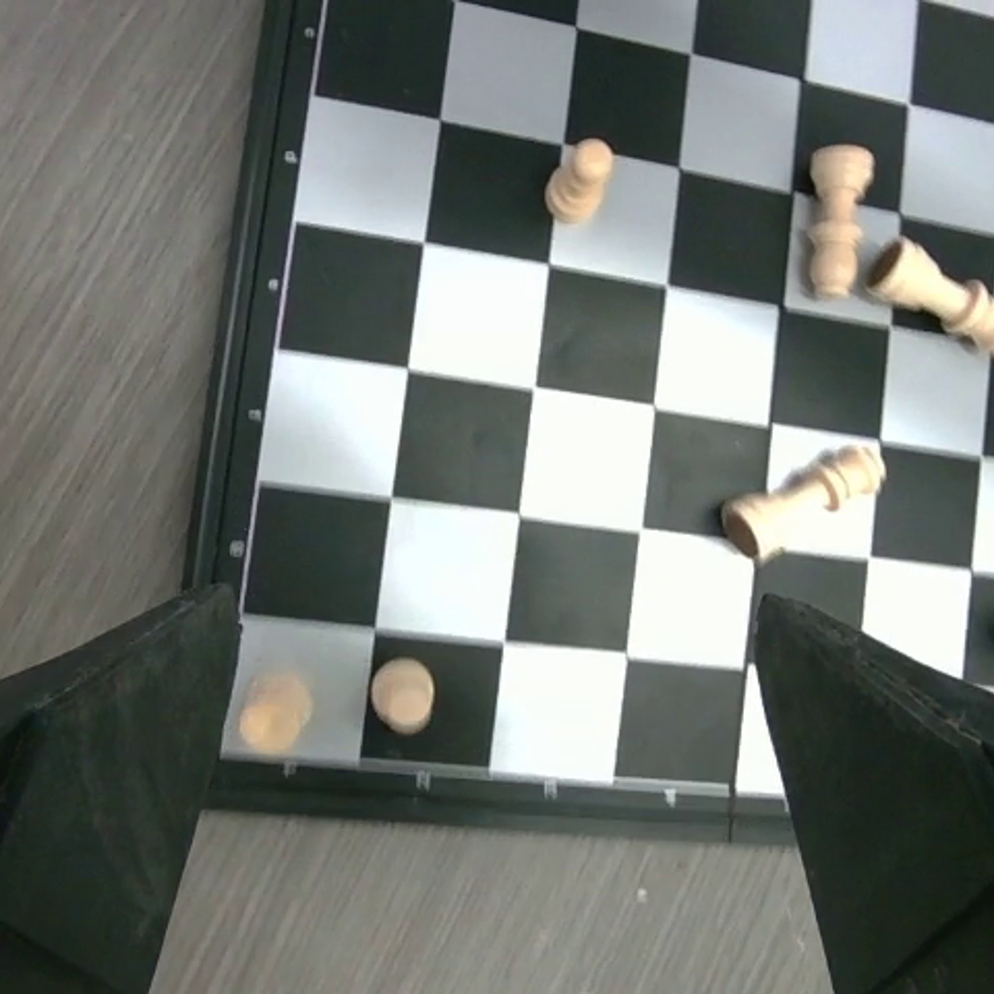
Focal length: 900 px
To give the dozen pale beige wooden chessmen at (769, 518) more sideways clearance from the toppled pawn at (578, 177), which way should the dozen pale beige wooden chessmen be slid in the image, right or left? Right.
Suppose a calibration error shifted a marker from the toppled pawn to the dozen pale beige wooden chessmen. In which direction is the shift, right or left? Right.
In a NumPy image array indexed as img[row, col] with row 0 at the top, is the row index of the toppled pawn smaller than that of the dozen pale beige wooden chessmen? Yes.
